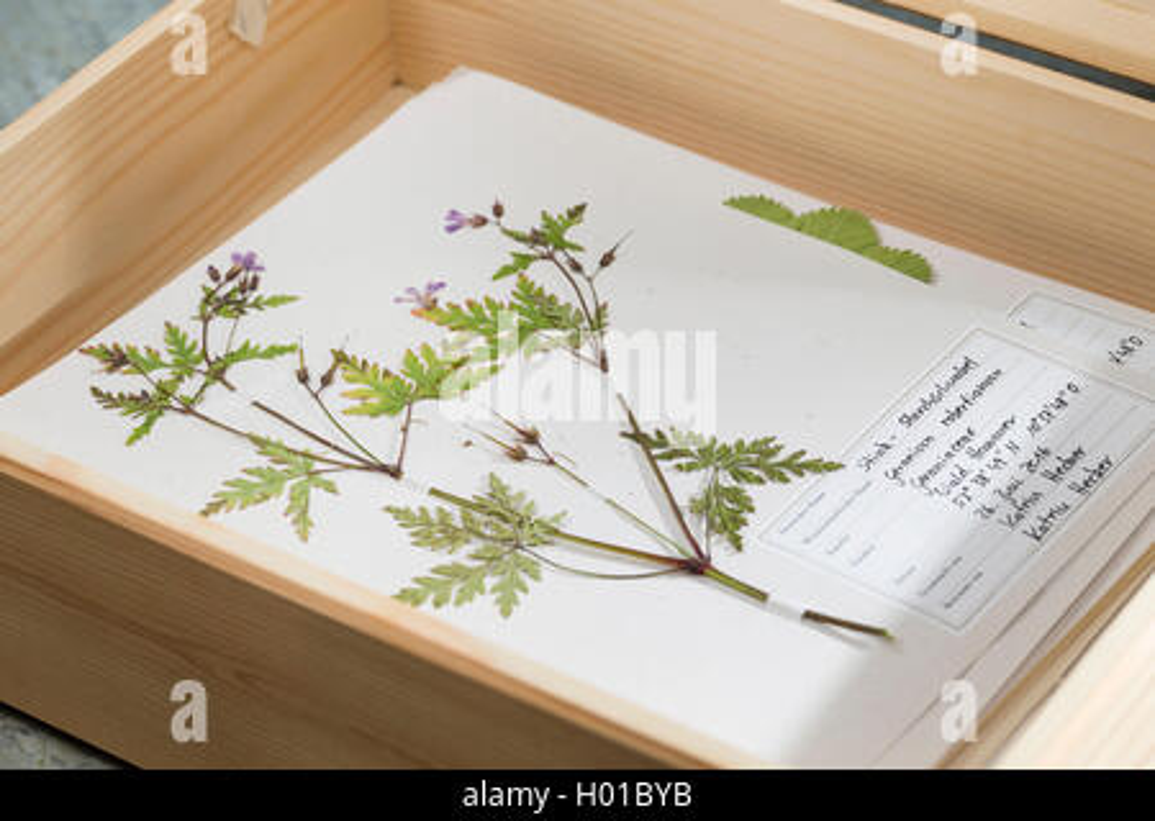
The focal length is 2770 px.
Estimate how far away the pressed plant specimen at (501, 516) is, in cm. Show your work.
Edge pixels: (100, 405), (846, 466)
Actual size ≈ 27.7 cm
Size in pixels = √((846 − 100)² + (466 − 405)²) = 748 px
Depth = focal length × actual size / size in pixels = 2770 × 27.7 / 748 = 102.6 cm
